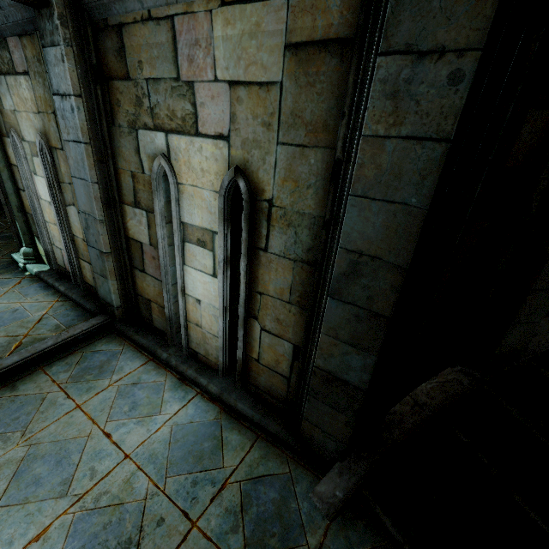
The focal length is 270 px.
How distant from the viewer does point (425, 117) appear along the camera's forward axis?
141cm

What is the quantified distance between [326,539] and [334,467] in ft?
1.69

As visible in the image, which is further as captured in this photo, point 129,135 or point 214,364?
point 214,364

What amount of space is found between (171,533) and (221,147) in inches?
127

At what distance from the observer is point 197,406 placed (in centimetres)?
328

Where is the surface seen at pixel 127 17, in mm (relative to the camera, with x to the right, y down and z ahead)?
(-1323, -2311, 2469)

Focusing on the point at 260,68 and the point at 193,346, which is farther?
the point at 193,346

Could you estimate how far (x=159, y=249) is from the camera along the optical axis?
3.31 meters

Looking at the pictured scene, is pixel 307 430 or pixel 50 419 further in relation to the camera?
pixel 50 419

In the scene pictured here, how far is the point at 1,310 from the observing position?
4527 mm

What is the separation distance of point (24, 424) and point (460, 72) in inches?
182

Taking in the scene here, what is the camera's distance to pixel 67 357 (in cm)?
377

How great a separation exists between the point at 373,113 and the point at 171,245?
2609 millimetres

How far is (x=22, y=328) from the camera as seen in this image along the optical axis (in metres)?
4.20

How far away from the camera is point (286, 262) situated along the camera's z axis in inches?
95.6

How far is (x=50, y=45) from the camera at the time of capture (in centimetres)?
288

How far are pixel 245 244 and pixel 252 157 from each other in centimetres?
75

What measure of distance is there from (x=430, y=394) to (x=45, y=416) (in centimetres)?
409

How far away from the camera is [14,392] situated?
3225 mm

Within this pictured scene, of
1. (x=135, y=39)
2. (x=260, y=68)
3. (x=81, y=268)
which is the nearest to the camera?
(x=260, y=68)

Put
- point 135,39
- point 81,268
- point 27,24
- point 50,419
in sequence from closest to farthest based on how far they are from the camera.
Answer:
point 135,39 → point 50,419 → point 27,24 → point 81,268

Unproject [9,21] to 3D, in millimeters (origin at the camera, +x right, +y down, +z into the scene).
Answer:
(-3291, -3142, 3414)

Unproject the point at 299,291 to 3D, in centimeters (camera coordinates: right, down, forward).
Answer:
(23, 15, 246)
